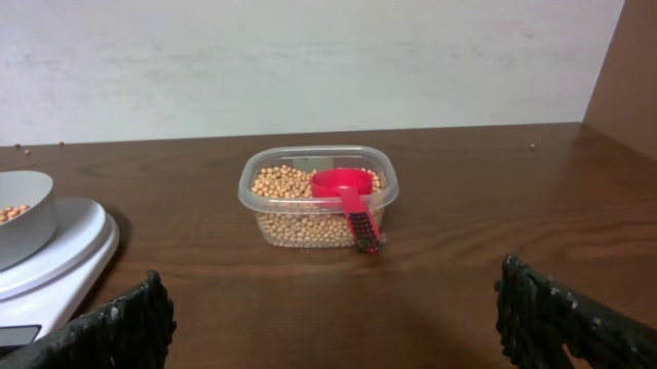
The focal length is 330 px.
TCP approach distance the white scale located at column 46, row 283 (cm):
15.0
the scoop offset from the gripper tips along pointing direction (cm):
26.5
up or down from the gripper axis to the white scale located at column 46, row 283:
down
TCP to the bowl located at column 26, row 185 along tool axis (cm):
23.3
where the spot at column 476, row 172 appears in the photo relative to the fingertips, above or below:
above
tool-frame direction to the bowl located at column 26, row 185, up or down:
down
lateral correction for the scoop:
right
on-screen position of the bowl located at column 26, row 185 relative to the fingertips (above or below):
above
